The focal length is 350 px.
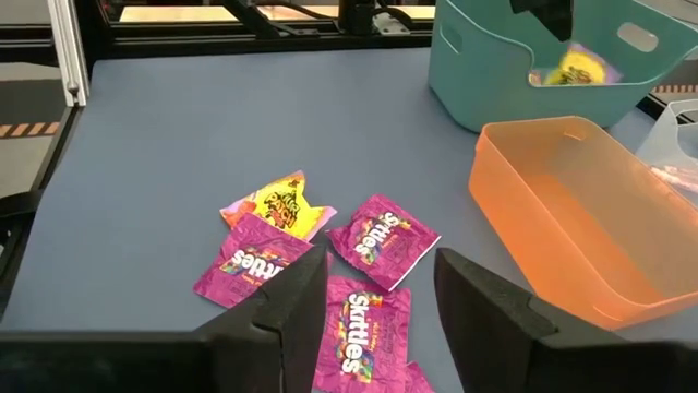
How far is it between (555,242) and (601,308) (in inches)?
1.90

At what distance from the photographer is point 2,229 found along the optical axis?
0.924ft

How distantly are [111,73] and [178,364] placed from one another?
1.679 feet

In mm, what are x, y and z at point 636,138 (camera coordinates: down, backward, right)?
(-77, -453, 368)

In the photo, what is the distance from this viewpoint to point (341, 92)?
454 mm

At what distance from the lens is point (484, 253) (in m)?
0.304

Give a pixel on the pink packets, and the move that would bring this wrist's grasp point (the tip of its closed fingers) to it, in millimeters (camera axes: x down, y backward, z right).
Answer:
(375, 240), offset (17, -183, 9)

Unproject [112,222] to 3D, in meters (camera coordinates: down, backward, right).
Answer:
(0.020, -0.288, -0.195)

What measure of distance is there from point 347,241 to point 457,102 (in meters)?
0.231

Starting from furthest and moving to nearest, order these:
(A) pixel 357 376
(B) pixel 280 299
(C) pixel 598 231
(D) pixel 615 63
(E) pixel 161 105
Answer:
(D) pixel 615 63
(E) pixel 161 105
(C) pixel 598 231
(A) pixel 357 376
(B) pixel 280 299

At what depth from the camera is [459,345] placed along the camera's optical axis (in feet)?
0.285

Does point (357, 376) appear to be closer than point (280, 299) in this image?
No

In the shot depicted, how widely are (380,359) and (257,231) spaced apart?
0.131 m

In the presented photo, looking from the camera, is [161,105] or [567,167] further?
[161,105]

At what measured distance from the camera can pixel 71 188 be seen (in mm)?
307

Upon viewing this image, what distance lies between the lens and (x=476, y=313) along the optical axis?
0.257 ft

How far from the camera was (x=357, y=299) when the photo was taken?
0.857ft

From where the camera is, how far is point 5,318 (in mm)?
230
